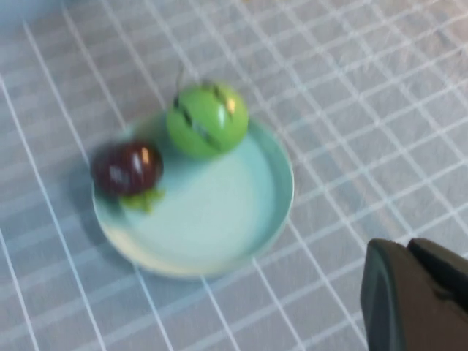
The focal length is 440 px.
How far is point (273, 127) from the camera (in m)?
0.460
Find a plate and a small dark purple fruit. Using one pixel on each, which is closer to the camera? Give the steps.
Plate: at (221, 213), depth ≈ 41.3 cm
Small dark purple fruit: at (129, 168), depth ≈ 37.3 cm
Compare the depths: 37.3 < 41.3
Closer: small dark purple fruit
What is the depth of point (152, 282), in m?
0.385
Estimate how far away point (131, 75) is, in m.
0.488
